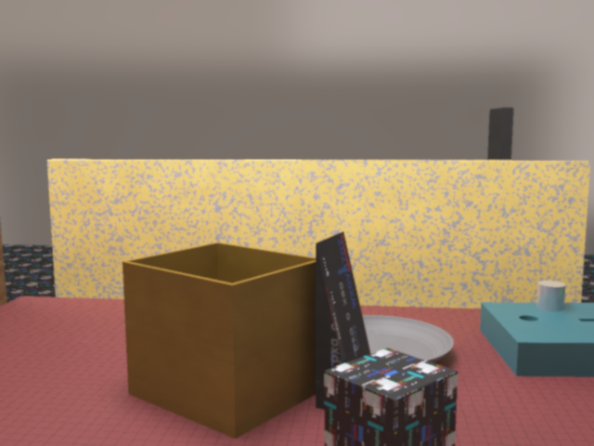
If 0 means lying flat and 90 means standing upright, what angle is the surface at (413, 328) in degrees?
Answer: 41°
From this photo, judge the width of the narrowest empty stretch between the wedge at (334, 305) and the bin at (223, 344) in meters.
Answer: 0.01m
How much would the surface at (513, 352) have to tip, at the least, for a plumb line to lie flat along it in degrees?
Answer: 0°
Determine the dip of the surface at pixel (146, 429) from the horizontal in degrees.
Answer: 0°
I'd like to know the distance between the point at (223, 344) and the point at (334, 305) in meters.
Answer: 0.13m
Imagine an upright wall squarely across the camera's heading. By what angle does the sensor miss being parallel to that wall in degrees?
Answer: 9°
